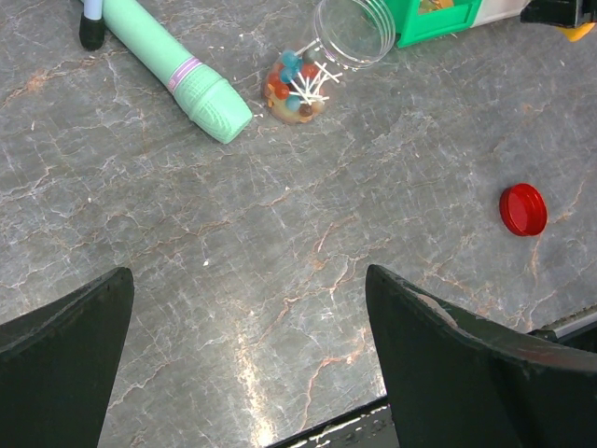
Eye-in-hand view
Give the distance from the end effector fingertips to the mint green tube.
A) 125 mm
B) 214 mm
Answer:
B
